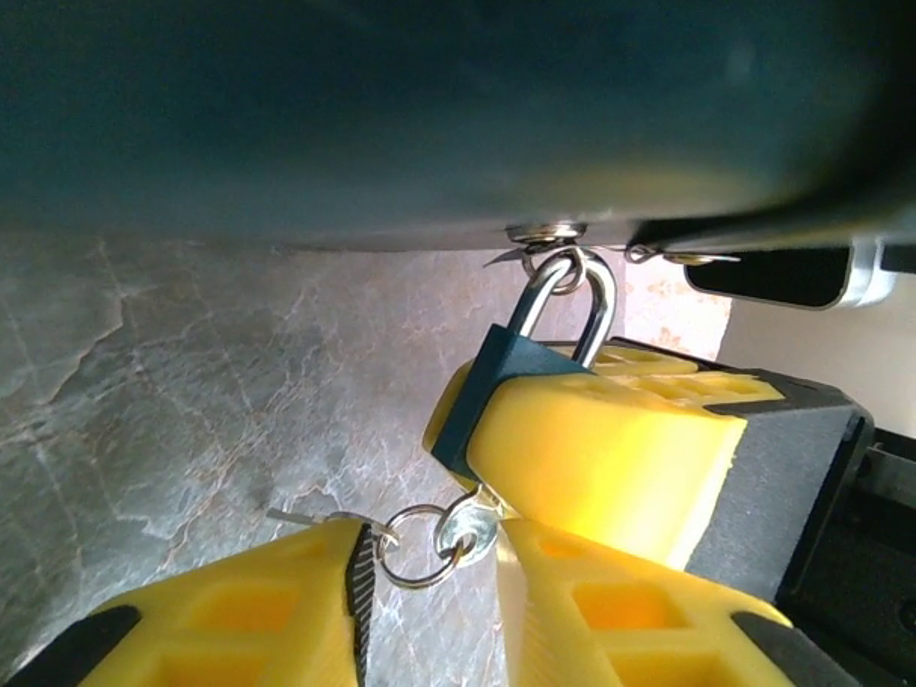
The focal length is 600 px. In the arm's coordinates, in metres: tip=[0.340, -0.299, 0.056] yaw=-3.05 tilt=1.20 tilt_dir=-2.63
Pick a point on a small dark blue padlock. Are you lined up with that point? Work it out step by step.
Small dark blue padlock: at (509, 354)
Spot straight below the gripper: (224, 508)
Offset right in the picture ≈ 0.004 m
Offset up in the picture ≈ 0.031 m
Picture right, in the arm's axes = (cos(yaw), sin(yaw)) = (cos(-3.05), sin(-3.05)) = (-0.996, -0.091)
Picture up, in the arm's axes = (-sin(yaw), cos(yaw)) = (0.091, -0.996)
Move = offset right × picture right + offset up × picture up = 0.004 × (-0.996, -0.091) + 0.031 × (0.091, -0.996) = (-0.001, -0.031) m
Goal = tip + move = (0.340, -0.299) + (-0.001, -0.031) = (0.339, -0.330) m
Distance to move = √((-0.001)² + (-0.031)²) = 0.031 m
Lined up (within 0.02 m)? 0.031 ≥ 0.02, so no
